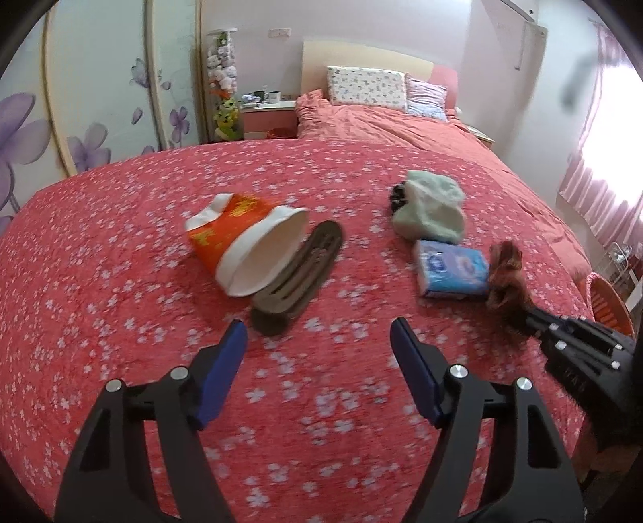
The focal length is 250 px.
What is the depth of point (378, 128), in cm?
129.2
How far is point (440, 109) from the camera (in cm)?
171.2
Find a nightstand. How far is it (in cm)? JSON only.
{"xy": [264, 117], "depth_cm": 160.7}
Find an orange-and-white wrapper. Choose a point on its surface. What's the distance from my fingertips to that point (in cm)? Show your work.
Where the fingertips would meet: at (320, 328), depth ≈ 13.1 cm
Orange-and-white wrapper: at (244, 238), depth ≈ 15.8 cm
Forward = object depth − fingertip depth = 15.8 − 13.1 = 2.7 cm
Right of the fingertips ≈ -5.0 cm
Down from the fingertips ≈ -5.1 cm
Total distance = √(forward² + right² + down²) = √(2.7² + (-5.0)² + (-5.1)²) = 7.6 cm
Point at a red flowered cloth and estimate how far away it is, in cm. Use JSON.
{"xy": [320, 435], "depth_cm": 11.8}
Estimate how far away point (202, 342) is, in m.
0.149
